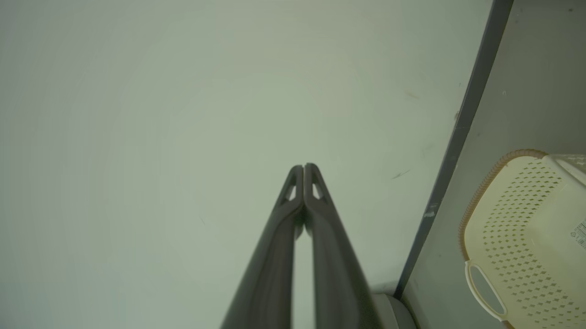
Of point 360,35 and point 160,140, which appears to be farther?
point 160,140

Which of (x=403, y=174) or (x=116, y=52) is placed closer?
(x=116, y=52)

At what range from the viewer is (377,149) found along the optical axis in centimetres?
62.5

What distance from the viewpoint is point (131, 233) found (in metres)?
0.72

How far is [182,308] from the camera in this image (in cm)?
103.5

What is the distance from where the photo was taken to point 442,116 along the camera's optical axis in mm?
580

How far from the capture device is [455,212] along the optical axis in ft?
2.28

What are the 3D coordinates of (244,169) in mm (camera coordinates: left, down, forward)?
(131, 19, 628)

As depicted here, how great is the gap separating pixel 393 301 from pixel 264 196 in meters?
0.90

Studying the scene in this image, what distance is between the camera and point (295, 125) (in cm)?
56.4

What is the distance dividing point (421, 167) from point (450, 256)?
1.082 ft

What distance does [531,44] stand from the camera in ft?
1.36

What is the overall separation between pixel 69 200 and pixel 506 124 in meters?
1.12

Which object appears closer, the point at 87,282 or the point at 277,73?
the point at 277,73

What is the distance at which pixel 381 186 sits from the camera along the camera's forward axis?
27.97 inches

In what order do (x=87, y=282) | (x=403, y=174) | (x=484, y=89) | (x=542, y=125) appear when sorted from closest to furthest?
(x=542, y=125) → (x=484, y=89) → (x=403, y=174) → (x=87, y=282)

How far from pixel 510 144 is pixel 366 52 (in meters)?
0.38

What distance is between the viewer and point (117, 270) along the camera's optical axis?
0.83m

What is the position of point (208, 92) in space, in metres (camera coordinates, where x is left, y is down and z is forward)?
(0.184, -0.153, 0.501)

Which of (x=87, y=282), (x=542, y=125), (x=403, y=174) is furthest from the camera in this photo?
(x=87, y=282)

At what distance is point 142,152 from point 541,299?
87.6cm

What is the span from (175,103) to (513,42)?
0.73m

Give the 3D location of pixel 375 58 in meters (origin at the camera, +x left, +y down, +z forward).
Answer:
(-0.177, -0.223, 0.485)
